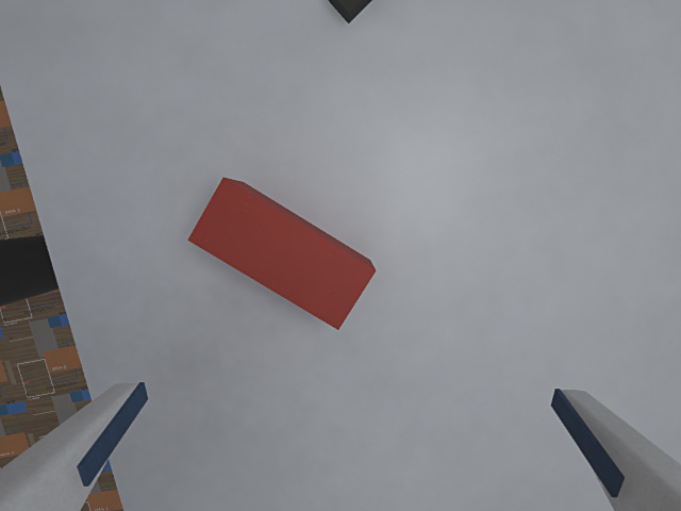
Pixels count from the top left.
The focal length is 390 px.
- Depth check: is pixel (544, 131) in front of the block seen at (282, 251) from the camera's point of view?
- No.
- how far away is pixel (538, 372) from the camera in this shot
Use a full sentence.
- Measured from the camera, pixel (538, 372) is 348 millimetres away.
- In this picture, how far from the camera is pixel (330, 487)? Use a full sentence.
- From where the picture was taken, pixel (330, 487) is about 364 millimetres away.
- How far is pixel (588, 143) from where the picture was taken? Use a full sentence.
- The distance from the camera to pixel (588, 143) comes out to 323 millimetres.
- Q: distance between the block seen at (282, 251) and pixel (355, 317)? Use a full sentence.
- The straight-line distance between the block seen at (282, 251) and pixel (355, 317) is 103 millimetres.
